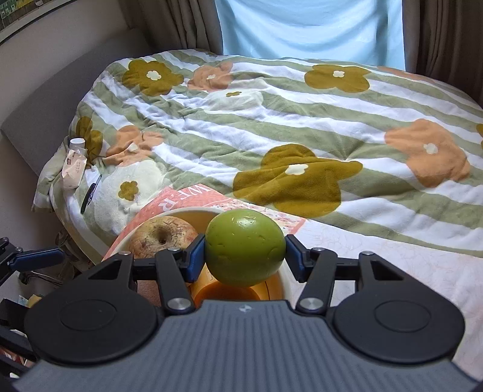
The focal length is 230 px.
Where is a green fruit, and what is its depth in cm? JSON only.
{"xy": [244, 242], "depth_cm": 11.7}
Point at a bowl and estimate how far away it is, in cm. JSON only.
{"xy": [207, 287], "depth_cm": 16.1}
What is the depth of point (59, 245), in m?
0.861
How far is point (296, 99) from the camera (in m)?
0.728
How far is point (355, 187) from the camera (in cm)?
44.8
